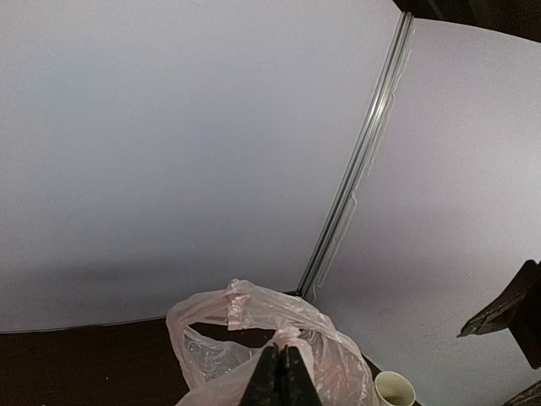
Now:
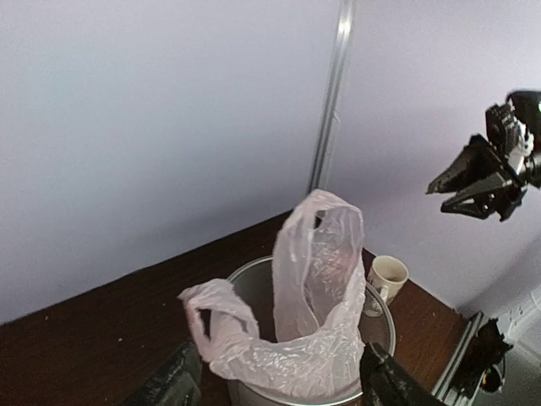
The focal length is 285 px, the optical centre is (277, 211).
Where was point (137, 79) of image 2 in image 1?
[133, 96]
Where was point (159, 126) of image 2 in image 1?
[146, 162]
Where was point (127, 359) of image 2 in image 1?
out of view
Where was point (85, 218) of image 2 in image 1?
[34, 249]
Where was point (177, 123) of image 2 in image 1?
[169, 166]
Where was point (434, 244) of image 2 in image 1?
[440, 358]
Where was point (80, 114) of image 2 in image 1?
[55, 119]
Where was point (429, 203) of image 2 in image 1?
[444, 312]
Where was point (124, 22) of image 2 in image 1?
[137, 21]
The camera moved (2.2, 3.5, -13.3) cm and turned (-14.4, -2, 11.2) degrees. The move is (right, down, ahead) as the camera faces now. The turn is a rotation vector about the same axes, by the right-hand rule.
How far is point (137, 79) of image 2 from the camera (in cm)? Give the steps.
In image 1: (133, 96)
Lens distortion: too large to triangulate
Estimated depth ≈ 47.6 cm
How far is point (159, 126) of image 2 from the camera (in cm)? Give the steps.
In image 1: (146, 162)
Lens distortion: too large to triangulate
Estimated depth ≈ 56.2 cm
